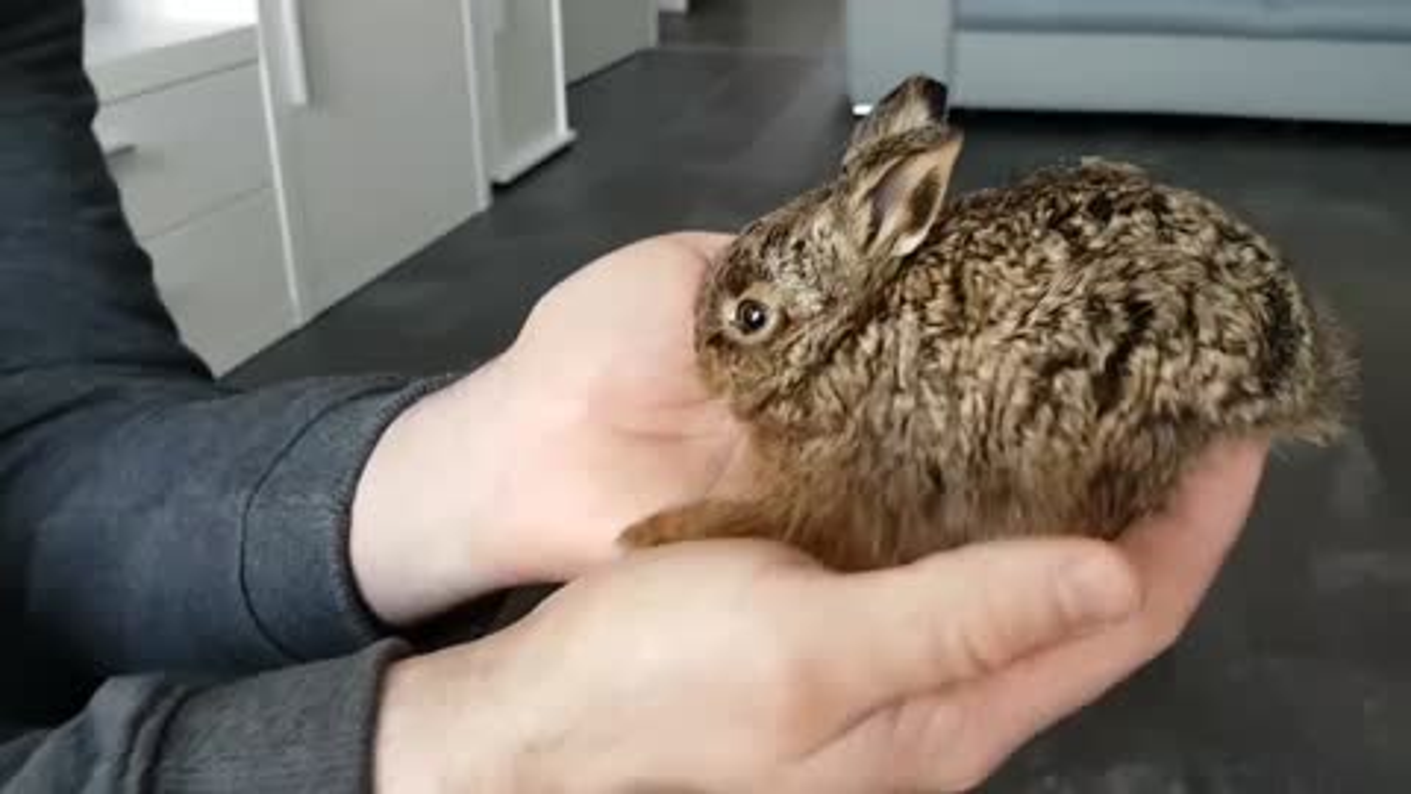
Along the camera's viewing axis, the baby rabbit is 554 mm out.
Looking through the camera, the sweater cuff at (318, 527) is about 644 mm away.
